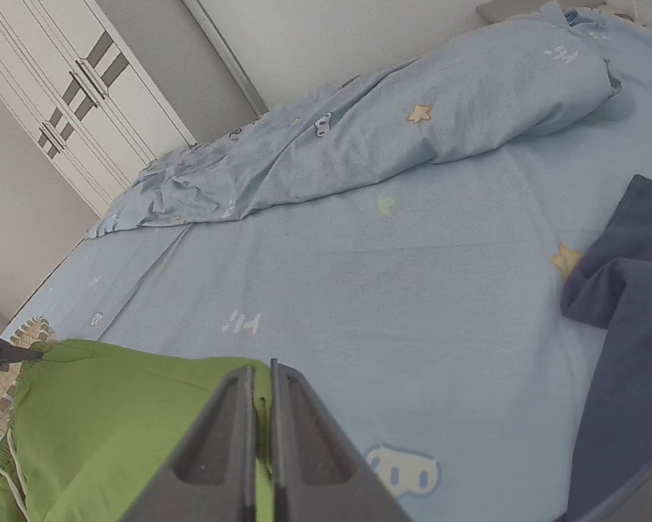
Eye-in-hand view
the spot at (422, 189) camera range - 14.7 in
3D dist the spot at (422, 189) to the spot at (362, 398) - 10.1 in
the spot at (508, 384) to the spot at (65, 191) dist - 117.0 in
